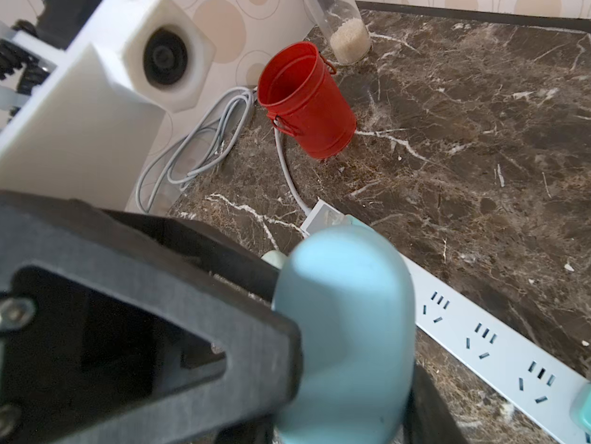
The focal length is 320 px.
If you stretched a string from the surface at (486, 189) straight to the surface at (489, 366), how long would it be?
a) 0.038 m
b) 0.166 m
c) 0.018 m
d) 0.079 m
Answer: b)
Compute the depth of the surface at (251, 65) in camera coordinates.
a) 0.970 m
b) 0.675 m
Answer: b)
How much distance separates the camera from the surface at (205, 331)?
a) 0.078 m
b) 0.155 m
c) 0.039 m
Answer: a)
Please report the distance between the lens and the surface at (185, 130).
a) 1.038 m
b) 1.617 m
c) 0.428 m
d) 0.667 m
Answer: d)
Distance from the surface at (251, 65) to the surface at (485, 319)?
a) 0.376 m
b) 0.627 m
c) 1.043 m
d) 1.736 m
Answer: b)
